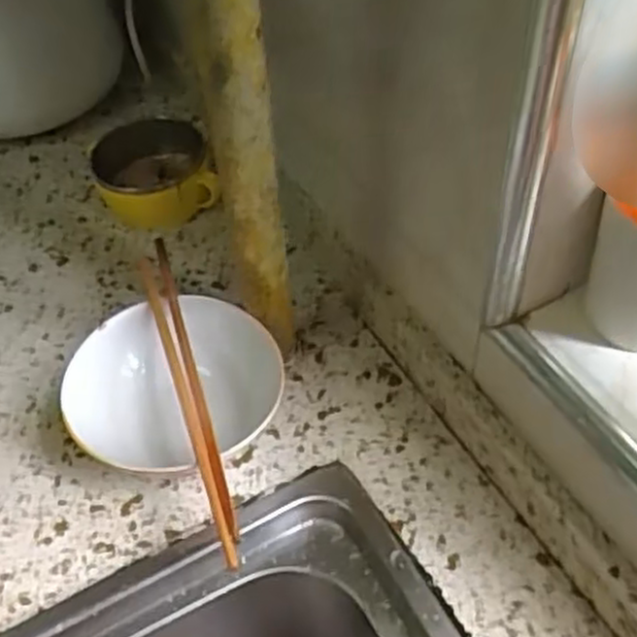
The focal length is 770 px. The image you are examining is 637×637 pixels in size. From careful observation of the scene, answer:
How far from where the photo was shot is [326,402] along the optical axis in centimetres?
52.9

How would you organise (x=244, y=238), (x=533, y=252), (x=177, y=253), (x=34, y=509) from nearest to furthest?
(x=533, y=252) → (x=244, y=238) → (x=34, y=509) → (x=177, y=253)

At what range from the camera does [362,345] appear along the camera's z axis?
0.558 metres

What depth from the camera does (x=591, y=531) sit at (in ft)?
1.364

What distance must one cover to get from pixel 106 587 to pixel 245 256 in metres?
0.210

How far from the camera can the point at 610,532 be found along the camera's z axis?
0.410 meters

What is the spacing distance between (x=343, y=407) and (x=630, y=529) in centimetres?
19.7

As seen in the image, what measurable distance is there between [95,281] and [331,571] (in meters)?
0.299

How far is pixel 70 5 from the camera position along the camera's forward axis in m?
0.665

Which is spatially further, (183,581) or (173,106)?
(173,106)

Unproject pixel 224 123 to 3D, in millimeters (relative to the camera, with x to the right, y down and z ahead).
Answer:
(-46, -96, 374)

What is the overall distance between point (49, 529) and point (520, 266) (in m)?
0.326

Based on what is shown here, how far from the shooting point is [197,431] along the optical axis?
0.441 m

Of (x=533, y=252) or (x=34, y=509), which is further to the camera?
(x=34, y=509)

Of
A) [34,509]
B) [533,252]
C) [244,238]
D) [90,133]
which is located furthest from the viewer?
[90,133]

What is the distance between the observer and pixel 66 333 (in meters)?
0.580

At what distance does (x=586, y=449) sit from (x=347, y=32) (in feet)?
1.365

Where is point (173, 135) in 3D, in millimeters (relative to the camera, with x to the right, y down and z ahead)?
(-125, -157, 652)

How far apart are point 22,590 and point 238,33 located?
342 millimetres

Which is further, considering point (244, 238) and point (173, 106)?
point (173, 106)

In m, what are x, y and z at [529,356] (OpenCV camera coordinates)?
(0.113, 0.021, 0.416)

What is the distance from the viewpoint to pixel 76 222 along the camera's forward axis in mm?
652

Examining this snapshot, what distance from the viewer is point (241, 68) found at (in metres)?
0.350
